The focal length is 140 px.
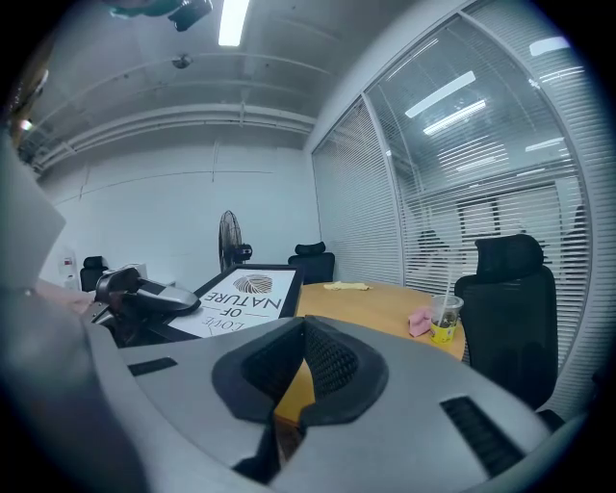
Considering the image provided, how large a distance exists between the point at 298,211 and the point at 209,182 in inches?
50.92

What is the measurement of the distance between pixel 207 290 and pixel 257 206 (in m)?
1.82

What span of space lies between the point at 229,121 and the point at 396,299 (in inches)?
99.20

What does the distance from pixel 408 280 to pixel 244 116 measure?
2.48 m

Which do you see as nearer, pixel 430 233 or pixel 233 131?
pixel 430 233

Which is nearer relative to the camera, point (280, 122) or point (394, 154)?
point (394, 154)

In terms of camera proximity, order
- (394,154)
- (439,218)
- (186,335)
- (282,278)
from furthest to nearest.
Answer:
(394,154) > (439,218) > (282,278) > (186,335)

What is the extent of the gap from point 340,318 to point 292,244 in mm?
1479

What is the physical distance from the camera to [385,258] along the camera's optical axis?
39.97 inches

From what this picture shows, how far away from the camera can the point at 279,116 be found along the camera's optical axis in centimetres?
157.2

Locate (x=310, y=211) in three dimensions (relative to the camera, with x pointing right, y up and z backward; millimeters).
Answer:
(53, 454, -2022)

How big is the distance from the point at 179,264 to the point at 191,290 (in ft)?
1.16

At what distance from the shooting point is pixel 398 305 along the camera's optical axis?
1.886 feet

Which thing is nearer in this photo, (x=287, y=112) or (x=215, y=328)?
(x=215, y=328)

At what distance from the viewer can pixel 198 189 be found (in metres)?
1.60

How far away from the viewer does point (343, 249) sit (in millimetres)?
1492

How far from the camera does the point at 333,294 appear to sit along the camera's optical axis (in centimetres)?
86.1

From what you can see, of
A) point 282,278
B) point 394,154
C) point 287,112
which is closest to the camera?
point 282,278

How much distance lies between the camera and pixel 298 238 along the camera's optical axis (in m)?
2.00

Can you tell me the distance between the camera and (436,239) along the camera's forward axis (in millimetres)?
683

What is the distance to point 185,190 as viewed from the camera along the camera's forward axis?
1.53 m

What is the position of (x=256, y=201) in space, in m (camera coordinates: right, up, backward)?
(-0.670, 0.560, -1.854)

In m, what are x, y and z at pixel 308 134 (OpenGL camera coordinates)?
(0.029, 1.697, -1.957)
